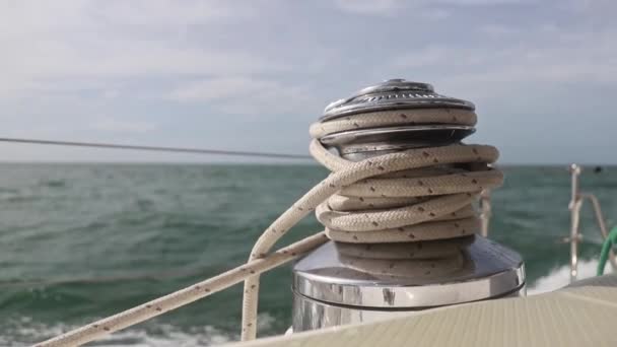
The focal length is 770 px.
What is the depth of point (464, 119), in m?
0.59
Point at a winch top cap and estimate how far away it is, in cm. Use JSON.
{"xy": [392, 98], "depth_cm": 57.9}
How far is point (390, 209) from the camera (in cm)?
58.8
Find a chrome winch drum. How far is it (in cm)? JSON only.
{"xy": [408, 288], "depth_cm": 53.6}
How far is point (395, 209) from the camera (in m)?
0.58
